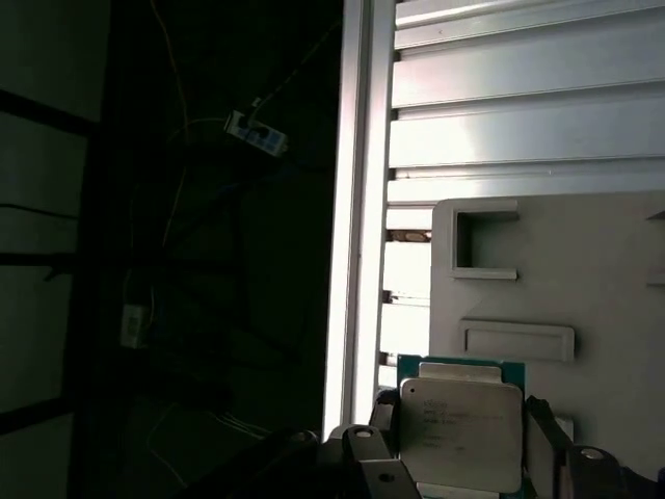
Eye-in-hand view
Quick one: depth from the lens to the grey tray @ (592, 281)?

Close to 0.208 metres.

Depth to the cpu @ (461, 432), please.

Somewhere near 0.141 metres.

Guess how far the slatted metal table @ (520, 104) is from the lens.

Depth: 0.232 metres.

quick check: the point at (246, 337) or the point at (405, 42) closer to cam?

It looks like the point at (405, 42) is nearer.

